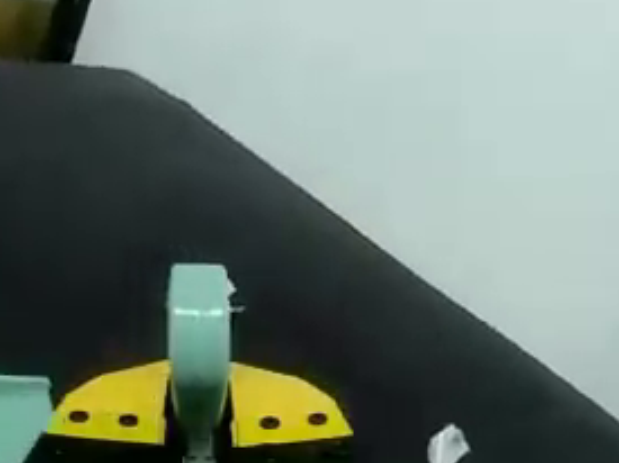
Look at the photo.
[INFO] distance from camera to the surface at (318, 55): 619 mm.
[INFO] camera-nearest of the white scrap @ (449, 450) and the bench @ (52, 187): The white scrap.
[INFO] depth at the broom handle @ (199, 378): 84 mm.
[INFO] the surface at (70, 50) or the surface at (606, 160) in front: The surface at (606, 160).
